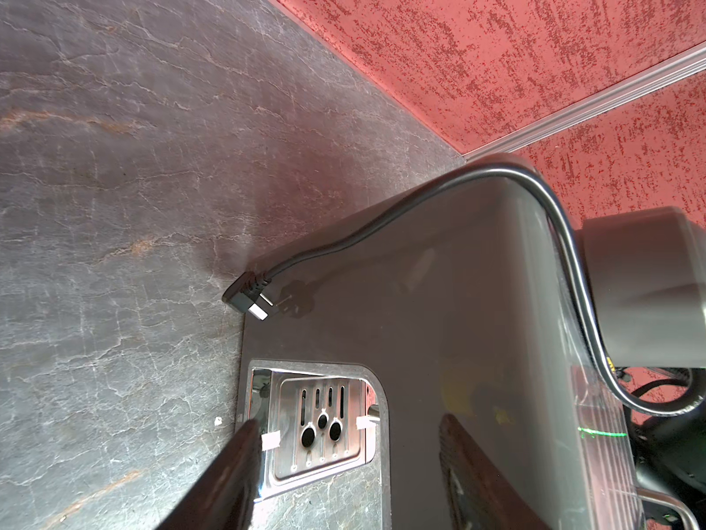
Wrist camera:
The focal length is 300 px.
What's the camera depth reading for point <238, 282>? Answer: 24.4 cm
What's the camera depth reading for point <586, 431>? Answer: 11.9 cm
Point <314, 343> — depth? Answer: 20.6 cm
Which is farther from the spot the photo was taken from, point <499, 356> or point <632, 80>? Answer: Point <632, 80>
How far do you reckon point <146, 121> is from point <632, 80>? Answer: 88.0 cm
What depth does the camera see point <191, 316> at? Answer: 27.4 cm
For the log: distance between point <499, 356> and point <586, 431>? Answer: 4.2 cm
